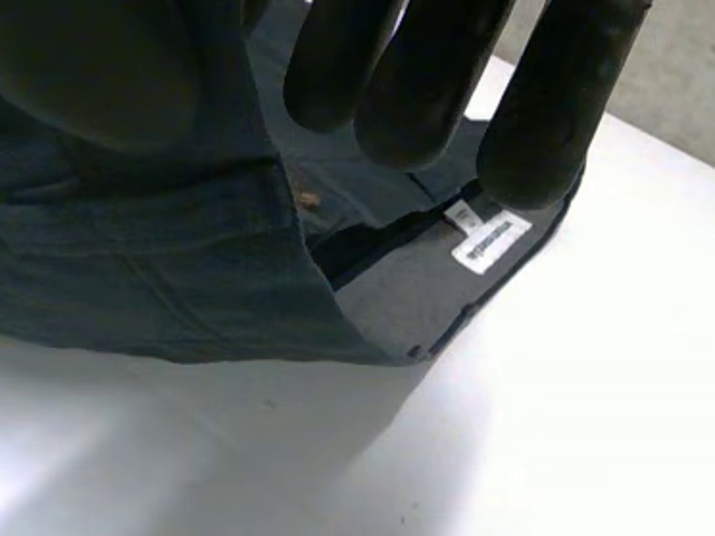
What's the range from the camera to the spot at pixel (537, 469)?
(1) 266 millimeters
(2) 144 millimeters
(1) 266 millimeters
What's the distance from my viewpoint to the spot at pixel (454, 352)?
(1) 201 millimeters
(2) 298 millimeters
(2) 298 millimeters
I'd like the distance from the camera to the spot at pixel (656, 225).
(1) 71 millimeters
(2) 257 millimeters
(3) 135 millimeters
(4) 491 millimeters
(4) 491 millimeters
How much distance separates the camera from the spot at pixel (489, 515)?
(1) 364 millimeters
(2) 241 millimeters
(2) 241 millimeters
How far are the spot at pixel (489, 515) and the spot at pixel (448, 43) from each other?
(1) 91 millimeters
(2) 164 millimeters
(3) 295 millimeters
(2) 164 millimeters
